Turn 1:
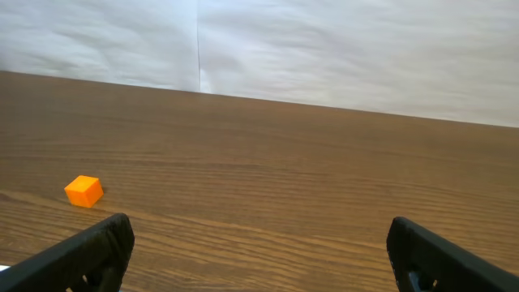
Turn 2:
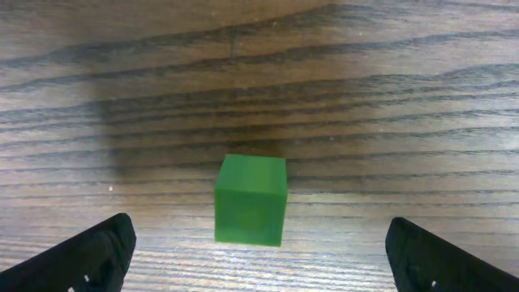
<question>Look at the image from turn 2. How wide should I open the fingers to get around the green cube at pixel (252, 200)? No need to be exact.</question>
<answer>That'd be about 1 inch.</answer>
